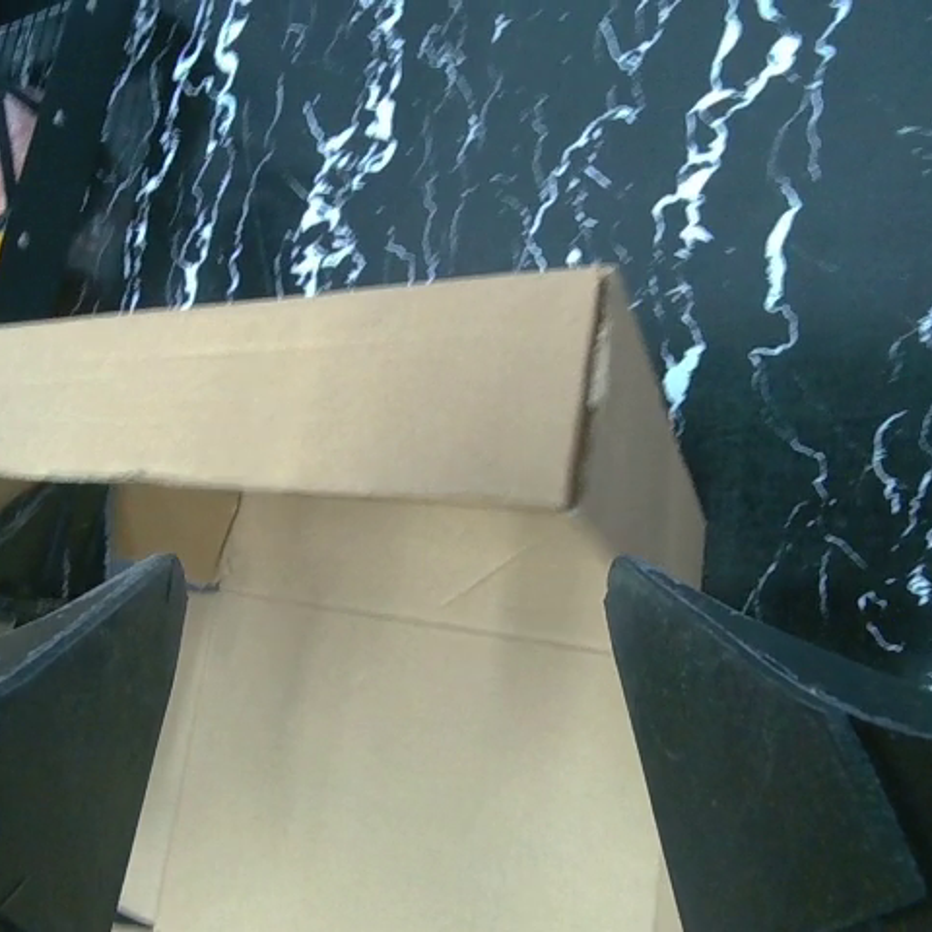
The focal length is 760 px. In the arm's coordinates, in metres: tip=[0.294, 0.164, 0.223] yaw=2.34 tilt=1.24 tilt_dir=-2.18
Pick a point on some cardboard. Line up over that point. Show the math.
Cardboard: pixel (404, 476)
Going straight down, the gripper lands at: (632, 654)
Error right in the picture ≈ -0.010 m
Error up in the picture ≈ 0.027 m
Picture right, in the arm's axes = (cos(yaw), sin(yaw)) = (cos(2.34), sin(2.34)) = (-0.696, 0.718)
Picture up, in the arm's axes = (-sin(yaw), cos(yaw)) = (-0.718, -0.696)
Move = error right × picture right + error up × picture up = -0.010 × (-0.696, 0.718) + 0.027 × (-0.718, -0.696) = (-0.012, -0.026) m
Goal = tip + move = (0.294, 0.164) + (-0.012, -0.026) = (0.282, 0.138) m
Length of the move = √((-0.012)² + (-0.026)²) = 0.029 m
Lined up before moving (within 0.02 m)? 0.029 ≥ 0.02, so no
